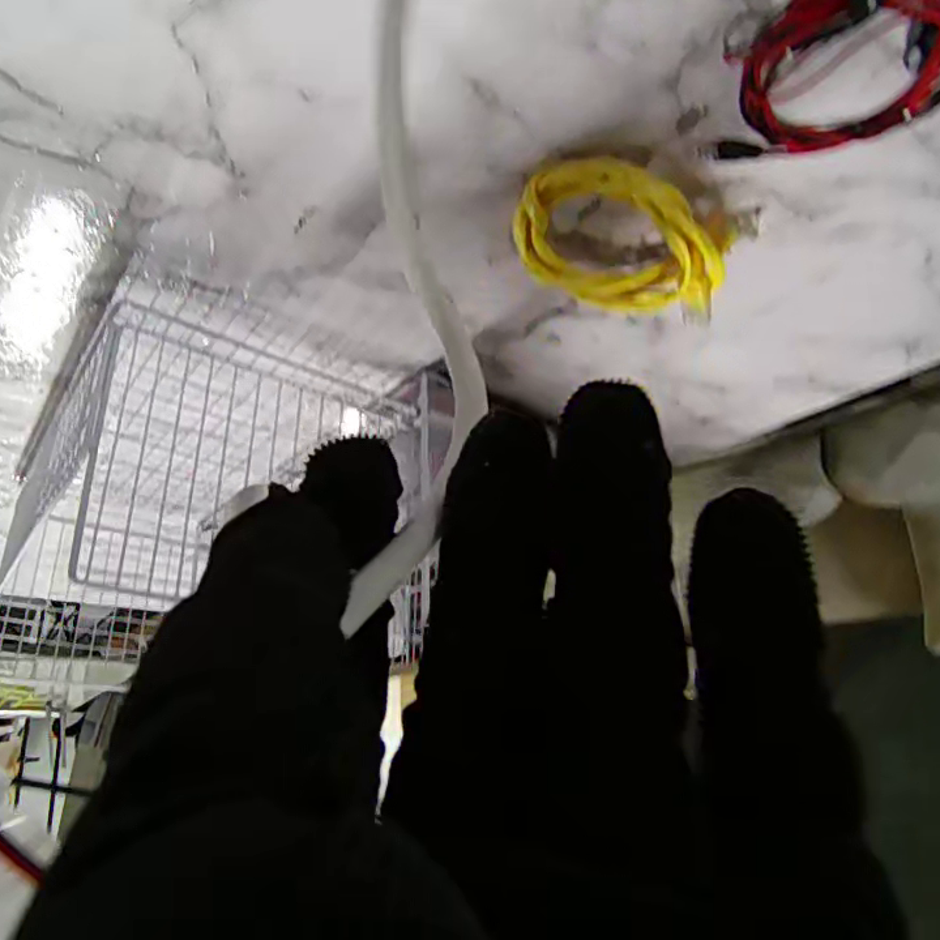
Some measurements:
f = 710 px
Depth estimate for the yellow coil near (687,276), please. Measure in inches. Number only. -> 12.4
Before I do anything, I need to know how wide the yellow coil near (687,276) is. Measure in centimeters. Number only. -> 9.4
